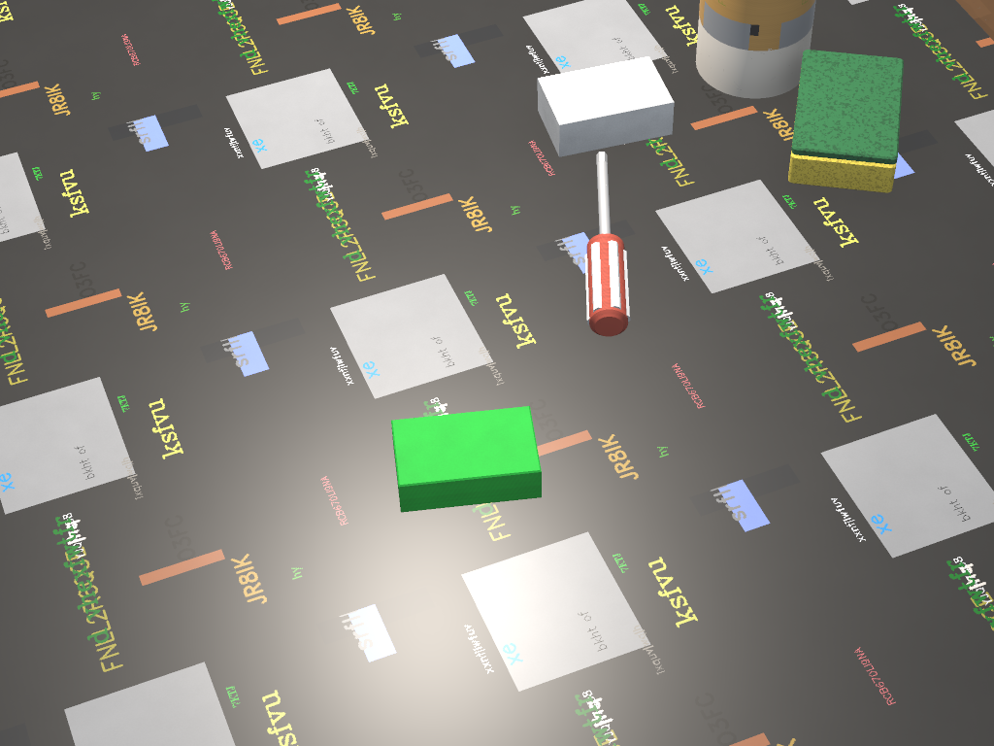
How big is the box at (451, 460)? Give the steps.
Physical size ≈ 7.8 cm
Endpoints: (396, 466), (537, 451)
Size in the image = sqrt((537 - 396)^2 + (466 - 451)^2) = 142 px
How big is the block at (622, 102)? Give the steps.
Physical size ≈ 8.5 cm
Endpoints: (541, 118), (669, 93)
Size in the image = sqrt((669 - 541)^2 + (118 - 93)^2) = 130 px
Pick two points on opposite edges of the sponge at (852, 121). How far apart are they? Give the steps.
Physical size ≈ 6.5 cm
Endpoints: (796, 115), (898, 126)
Size in the image = sqrt((898 - 796)^2 + (126 - 115)^2) = 103 px
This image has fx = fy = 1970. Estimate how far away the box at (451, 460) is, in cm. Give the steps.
Distance = focal length * physical size / size in the image = 1970 * 7.8 / 142 = 108.2 cm
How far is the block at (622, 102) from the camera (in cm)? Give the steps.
Distance = focal length * physical size / size in the image = 1970 * 8.5 / 130 = 128.8 cm
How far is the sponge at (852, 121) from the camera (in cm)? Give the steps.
Distance = focal length * physical size / size in the image = 1970 * 6.5 / 103 = 124.3 cm
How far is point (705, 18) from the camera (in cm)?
129.6
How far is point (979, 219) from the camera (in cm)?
123.2
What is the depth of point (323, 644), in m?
1.02
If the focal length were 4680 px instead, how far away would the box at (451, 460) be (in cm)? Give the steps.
Distance = focal length * physical size / size in the image = 4680 * 7.8 / 142 = 257.1 cm
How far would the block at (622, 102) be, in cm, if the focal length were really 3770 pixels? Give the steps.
Distance = focal length * physical size / size in the image = 3770 * 8.5 / 130 = 246.5 cm
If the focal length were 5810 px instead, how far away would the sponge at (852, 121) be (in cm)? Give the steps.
Distance = focal length * physical size / size in the image = 5810 * 6.5 / 103 = 366.7 cm
